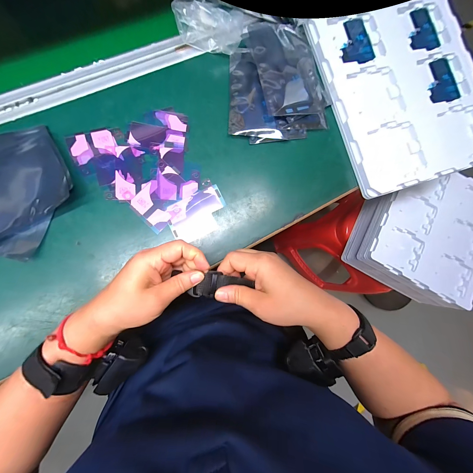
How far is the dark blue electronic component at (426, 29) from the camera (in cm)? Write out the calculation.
Edge pixels: (425, 8), (425, 49)
Real span ≈ 7.2 cm
Span in the image = 49 − 8 = 41 px
Focal length ≈ 200 px
Depth = focal length × real span / span in the image = 200 × 7.2 / 41 = 35.1 cm
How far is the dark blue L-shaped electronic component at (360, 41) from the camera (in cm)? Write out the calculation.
Edge pixels: (358, 19), (358, 63)
Real span ≈ 7.5 cm
Span in the image = 63 − 19 = 44 px
Depth = focal length × real span / span in the image = 200 × 7.5 / 44 = 34.1 cm
